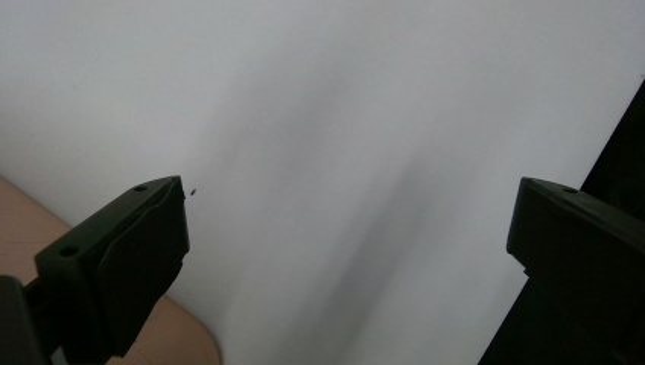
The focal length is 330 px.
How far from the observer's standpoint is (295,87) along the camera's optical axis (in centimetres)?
18.1

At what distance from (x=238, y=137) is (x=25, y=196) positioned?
0.129m

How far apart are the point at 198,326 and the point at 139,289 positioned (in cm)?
11.5

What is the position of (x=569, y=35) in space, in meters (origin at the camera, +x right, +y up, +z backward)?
(0.127, 0.076, -0.168)

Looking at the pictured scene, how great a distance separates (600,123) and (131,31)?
26.1cm

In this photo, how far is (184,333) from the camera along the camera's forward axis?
0.165 metres

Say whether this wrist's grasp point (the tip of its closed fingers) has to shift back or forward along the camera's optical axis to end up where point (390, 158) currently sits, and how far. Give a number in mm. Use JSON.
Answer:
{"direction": "forward", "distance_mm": 58}

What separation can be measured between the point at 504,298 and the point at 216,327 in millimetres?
145

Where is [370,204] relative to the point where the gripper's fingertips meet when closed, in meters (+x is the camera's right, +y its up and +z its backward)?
(0.015, -0.004, -0.056)

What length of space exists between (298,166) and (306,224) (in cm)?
3.1

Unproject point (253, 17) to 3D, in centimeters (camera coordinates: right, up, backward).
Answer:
(-4.0, 9.4, -18.8)

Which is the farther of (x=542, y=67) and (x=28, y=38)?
(x=28, y=38)

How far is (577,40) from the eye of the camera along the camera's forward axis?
0.550ft

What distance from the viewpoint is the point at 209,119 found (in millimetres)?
184

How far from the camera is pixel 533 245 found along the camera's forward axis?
0.081m

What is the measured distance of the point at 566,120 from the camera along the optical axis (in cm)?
16.4

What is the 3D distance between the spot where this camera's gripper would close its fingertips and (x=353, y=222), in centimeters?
5.8

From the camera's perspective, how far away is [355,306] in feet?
0.542

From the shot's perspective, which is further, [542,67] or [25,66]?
[25,66]

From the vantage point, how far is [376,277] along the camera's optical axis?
166mm

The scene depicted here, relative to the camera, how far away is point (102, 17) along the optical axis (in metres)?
0.198

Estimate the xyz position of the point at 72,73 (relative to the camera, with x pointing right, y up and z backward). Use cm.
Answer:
(-15.1, 6.6, -19.7)

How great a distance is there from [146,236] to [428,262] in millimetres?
132

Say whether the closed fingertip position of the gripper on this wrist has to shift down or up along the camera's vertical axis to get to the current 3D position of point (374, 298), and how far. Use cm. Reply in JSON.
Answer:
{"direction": "down", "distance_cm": 5.1}
